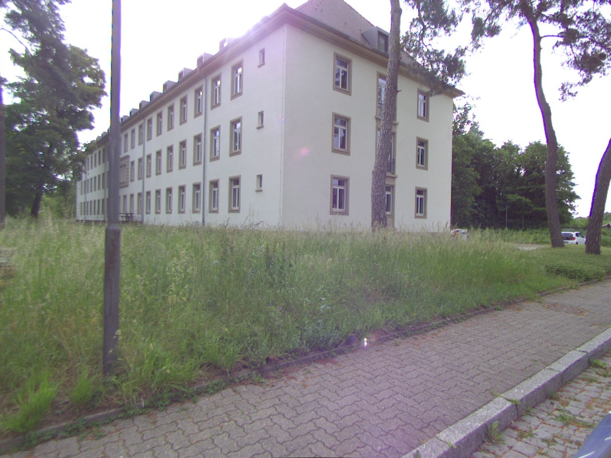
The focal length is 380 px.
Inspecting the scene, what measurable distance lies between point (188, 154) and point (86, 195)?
139 feet

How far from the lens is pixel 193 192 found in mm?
29035

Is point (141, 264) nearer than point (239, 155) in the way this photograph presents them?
Yes

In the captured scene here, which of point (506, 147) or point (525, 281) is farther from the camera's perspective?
point (506, 147)

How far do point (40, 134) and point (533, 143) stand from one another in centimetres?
6925

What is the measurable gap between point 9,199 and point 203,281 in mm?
47137

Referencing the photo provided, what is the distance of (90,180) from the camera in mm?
61231

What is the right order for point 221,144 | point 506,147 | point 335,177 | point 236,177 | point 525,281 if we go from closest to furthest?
point 525,281
point 335,177
point 236,177
point 221,144
point 506,147

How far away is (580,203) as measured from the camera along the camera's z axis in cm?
5980

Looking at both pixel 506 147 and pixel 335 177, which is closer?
pixel 335 177

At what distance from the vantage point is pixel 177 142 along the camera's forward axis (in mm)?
31554

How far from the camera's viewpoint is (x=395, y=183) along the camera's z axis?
2561cm

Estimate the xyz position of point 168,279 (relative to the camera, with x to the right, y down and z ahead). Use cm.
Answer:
(-182, 64, 511)

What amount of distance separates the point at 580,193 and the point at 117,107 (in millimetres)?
78332

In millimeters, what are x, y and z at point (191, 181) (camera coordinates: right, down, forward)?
(-8770, -3522, 29335)

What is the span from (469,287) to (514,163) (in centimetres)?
6786

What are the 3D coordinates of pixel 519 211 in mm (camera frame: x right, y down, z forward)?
(37673, -2919, 65740)

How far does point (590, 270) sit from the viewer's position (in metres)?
10.3

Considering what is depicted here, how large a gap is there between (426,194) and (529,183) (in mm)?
50141

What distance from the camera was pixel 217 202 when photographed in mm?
25654

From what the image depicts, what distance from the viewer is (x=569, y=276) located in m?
9.89

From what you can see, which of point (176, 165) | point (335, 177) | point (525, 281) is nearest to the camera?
point (525, 281)

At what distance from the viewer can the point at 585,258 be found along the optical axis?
12.3 m
